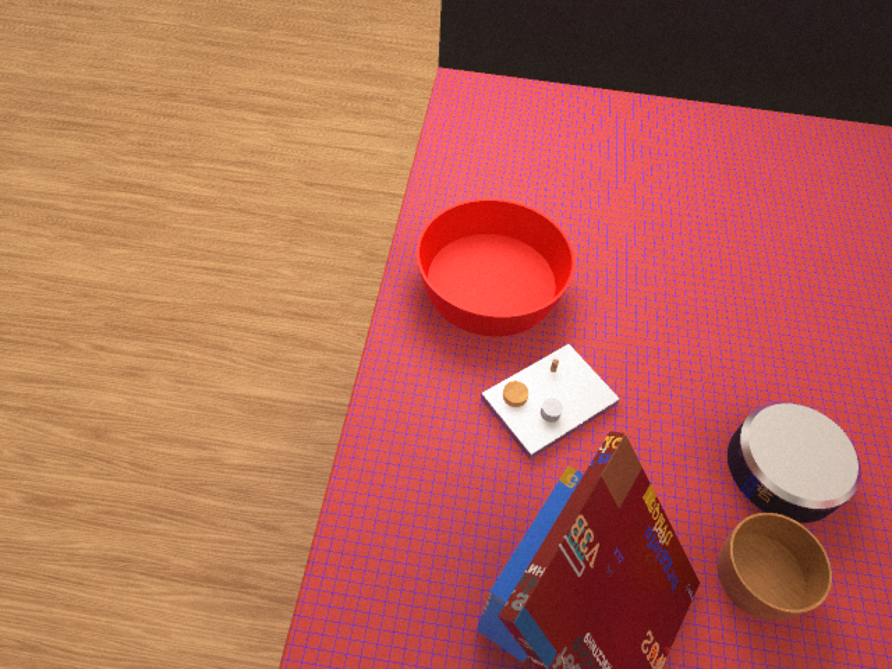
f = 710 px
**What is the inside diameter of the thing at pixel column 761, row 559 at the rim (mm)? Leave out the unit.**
62

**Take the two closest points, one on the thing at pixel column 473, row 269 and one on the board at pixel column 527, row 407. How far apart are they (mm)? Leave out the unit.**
30

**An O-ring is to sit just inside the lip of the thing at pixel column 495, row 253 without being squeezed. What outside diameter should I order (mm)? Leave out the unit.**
129

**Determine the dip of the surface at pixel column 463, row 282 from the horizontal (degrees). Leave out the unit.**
0

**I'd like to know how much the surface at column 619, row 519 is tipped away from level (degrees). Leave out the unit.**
53

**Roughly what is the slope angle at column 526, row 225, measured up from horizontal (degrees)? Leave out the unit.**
76

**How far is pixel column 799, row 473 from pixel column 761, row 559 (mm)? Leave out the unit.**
66

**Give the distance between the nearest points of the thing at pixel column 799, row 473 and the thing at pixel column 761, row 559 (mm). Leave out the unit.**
13

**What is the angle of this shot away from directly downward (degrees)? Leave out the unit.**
36

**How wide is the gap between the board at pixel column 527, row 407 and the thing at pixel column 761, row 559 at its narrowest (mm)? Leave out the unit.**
124

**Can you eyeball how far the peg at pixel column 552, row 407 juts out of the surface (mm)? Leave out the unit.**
9

